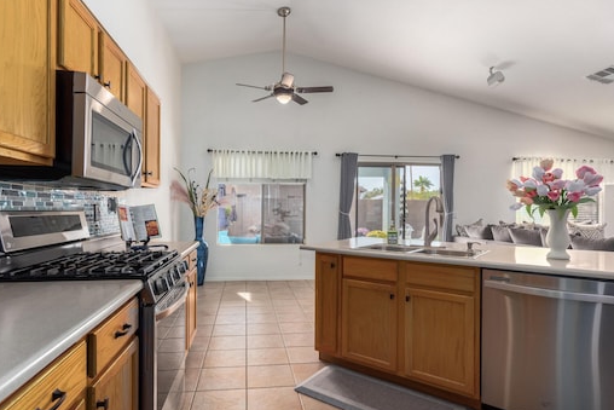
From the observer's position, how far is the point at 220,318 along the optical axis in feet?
12.3

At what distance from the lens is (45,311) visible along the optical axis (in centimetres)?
107

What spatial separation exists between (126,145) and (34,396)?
5.26ft

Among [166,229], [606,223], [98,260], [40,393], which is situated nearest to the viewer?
[40,393]

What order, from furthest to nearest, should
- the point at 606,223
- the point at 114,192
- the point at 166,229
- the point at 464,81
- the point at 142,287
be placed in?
1. the point at 606,223
2. the point at 464,81
3. the point at 166,229
4. the point at 114,192
5. the point at 142,287

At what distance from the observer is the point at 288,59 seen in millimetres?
5876

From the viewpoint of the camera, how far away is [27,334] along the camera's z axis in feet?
2.90

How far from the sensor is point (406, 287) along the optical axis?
2.31 m

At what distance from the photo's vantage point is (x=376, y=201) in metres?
6.08

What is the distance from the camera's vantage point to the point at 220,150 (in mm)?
5556

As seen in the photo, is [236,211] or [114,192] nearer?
[114,192]

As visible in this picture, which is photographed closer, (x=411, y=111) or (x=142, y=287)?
(x=142, y=287)

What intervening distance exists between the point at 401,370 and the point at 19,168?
2.35 m

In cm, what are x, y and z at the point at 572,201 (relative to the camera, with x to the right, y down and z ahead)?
(151, -2, 214)

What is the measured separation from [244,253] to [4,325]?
4758 millimetres

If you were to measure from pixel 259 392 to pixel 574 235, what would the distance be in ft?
11.7

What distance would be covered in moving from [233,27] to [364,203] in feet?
10.7

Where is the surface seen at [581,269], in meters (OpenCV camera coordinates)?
(1.35, 0.32, 1.85)

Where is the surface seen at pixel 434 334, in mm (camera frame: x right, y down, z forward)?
(764, 781, 2214)

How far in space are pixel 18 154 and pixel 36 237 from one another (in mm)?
614

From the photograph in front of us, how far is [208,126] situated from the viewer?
18.4 feet

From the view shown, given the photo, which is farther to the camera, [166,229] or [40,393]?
[166,229]

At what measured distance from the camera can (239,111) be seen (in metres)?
5.67
